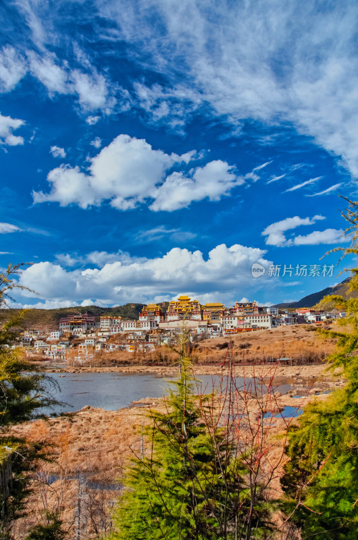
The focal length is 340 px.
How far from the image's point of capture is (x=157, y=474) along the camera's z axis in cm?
584

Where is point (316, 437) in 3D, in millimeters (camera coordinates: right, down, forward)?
(2716, 3304, 6684)

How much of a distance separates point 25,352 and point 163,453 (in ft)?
14.2

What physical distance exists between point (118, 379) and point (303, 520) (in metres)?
56.0

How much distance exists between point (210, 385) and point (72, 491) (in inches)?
1366

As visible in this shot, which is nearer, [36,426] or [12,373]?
[12,373]

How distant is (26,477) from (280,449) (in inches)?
506

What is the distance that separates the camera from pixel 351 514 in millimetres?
5672

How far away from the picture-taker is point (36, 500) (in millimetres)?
11656

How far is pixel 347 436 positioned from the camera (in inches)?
245

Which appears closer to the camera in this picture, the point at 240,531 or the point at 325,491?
the point at 240,531

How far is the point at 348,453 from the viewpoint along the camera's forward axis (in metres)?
6.25

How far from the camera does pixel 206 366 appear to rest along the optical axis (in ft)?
251

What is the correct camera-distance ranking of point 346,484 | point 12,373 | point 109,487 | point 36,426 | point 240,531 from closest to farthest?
1. point 240,531
2. point 346,484
3. point 12,373
4. point 109,487
5. point 36,426

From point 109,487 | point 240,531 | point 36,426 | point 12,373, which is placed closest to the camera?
point 240,531

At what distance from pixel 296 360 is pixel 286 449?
69.2 m

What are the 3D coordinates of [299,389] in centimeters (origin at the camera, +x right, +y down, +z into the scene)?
(1323, 1309, 3712)

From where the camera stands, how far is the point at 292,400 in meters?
29.9

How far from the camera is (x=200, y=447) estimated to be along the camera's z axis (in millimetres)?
6172

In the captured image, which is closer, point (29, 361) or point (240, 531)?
point (240, 531)

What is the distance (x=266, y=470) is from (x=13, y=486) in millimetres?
9677

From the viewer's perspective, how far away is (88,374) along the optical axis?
69688 mm

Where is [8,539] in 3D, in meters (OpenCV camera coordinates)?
(-3.26, 5.16, 6.47)
